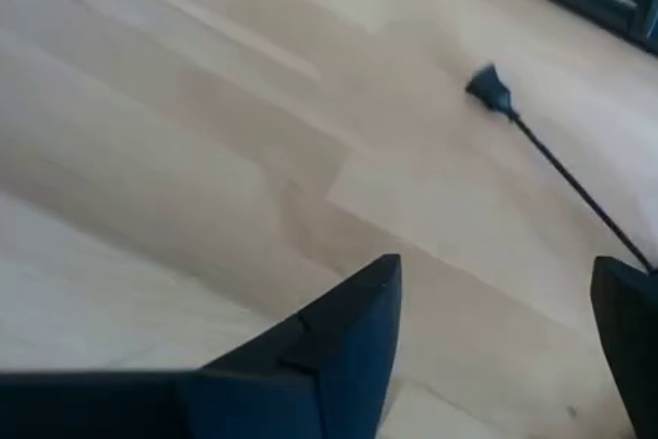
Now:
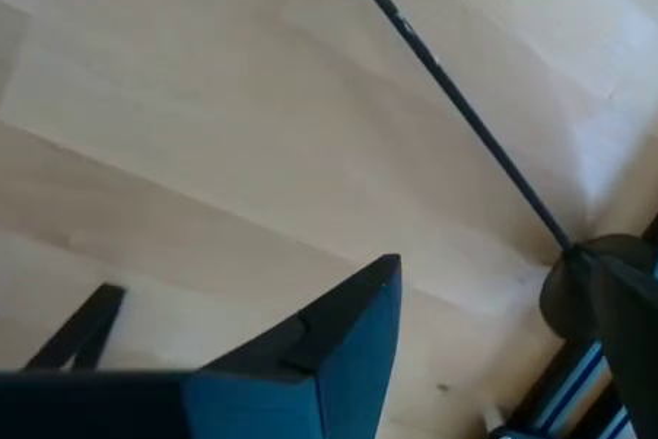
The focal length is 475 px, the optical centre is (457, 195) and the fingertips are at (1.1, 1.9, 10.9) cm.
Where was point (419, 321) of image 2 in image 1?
[546, 347]
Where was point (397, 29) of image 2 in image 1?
[533, 140]
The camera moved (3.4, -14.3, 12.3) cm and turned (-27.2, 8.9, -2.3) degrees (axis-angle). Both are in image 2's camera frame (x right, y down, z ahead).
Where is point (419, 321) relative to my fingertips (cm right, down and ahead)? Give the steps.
Same point in image 1: (546, 347)
Lens distortion: small
Without the rotation = (546, 347) rotated by (27.2, -8.9, 2.3) degrees = (467, 117)
Disparity in y = 117 - 321 = -204 px
Pixels from centre = 117 - 195 = -78 px
Depth = (focal length × move down - pixels from centre × move ahead) / disparity = (475 × (-14.3) - (-78) × 12.3) / (-204) = (-6792.5 - (-959.4)) / (-204) = -5833.1 / (-204) = 28.6 cm
Right of the camera = (x - centre x) × depth / focal length = (419 - 457) × 28.6 / 475 = -2.3 cm
Down from the camera = (y - centre y) × depth / focal length = (321 - 195) × 28.6 / 475 = 7.6 cm
Offset = (right, down, depth) - fingertips = (-2.3, 7.6, 28.6) - (1.1, 1.9, 10.9) = (-3.4, 5.7, 17.7) cm
If I closed now, would that point be between the fingertips? no
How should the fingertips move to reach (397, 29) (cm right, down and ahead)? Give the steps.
Same point in image 1: (533, 140)
Lens distortion: small
Without the rotation = (533, 140) rotated by (27.2, -8.9, 2.3) degrees = (472, -118)
Disparity in y = -118 - 29 = -147 px
Pixels from centre = -118 - 195 = -313 px
Depth = (focal length × move down - pixels from centre × move ahead) / disparity = (475 × (-14.3) - (-313) × 12.3) / (-147) = (-6792.5 - (-3849.9)) / (-147) = -2942.6 / (-147) = 20.0 cm
Right of the camera = (x - centre x) × depth / focal length = (397 - 457) × 20.0 / 475 = -2.5 cm
Down from the camera = (y - centre y) × depth / focal length = (29 - 195) × 20.0 / 475 = -7.0 cm
Offset = (right, down, depth) - fingertips = (-2.5, -7.0, 20.0) - (1.1, 1.9, 10.9) = (-3.6, -8.9, 9.1) cm
If I closed now, would that point be between the fingertips? no
